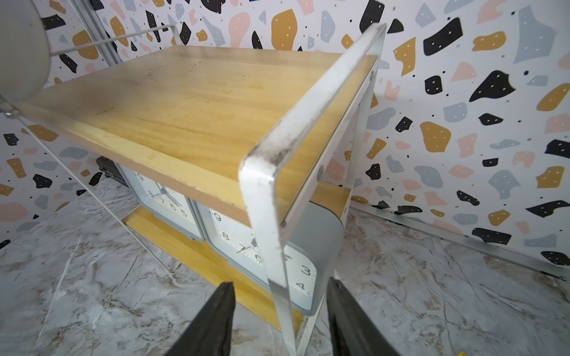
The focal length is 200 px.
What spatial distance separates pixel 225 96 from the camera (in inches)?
5.90

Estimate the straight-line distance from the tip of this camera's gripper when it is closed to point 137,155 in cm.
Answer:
9.8

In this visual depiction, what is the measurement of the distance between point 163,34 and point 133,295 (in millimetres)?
552

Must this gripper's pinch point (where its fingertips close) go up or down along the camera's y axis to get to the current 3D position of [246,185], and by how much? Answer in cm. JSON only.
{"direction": "up", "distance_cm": 4.8}

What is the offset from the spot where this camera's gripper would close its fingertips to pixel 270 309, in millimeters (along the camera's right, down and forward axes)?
(-11, 77, 111)

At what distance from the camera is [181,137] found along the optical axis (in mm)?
115

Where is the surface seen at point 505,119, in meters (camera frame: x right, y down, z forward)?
(0.333, -0.080, 0.296)

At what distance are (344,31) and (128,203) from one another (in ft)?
2.093

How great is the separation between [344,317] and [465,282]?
1.429 ft

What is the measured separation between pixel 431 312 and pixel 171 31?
75.3 cm

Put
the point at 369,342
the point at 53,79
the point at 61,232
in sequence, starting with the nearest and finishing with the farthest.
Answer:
the point at 369,342 < the point at 61,232 < the point at 53,79

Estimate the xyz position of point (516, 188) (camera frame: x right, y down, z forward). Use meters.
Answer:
(0.402, 0.019, 0.340)

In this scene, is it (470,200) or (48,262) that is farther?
(48,262)

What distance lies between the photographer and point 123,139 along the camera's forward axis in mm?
119

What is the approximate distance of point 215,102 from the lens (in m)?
0.145

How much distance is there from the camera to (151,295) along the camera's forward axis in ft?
1.241

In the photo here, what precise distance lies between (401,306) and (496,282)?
0.179m

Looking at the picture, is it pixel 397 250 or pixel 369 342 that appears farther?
pixel 397 250

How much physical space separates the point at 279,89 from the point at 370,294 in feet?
1.184

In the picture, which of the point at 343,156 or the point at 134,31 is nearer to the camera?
the point at 343,156

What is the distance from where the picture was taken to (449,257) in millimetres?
386

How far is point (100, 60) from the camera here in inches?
23.72

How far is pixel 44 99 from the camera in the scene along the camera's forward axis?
0.580 ft

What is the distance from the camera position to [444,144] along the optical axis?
353 mm

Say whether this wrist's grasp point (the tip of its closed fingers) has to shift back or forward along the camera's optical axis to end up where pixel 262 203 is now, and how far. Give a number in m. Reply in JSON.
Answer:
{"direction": "back", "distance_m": 0.035}

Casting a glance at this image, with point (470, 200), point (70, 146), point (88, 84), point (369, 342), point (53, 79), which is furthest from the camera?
point (70, 146)

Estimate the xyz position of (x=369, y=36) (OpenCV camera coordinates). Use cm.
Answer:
(6.3, -9.4, 14.3)
